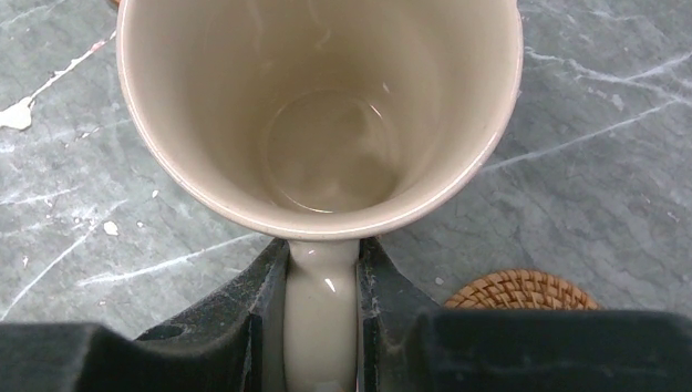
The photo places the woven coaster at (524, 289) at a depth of two hundred forty-two millimetres.
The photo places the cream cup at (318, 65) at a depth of one hundred ninety-two millimetres.
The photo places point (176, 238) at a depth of two hundred forty-nine millimetres.
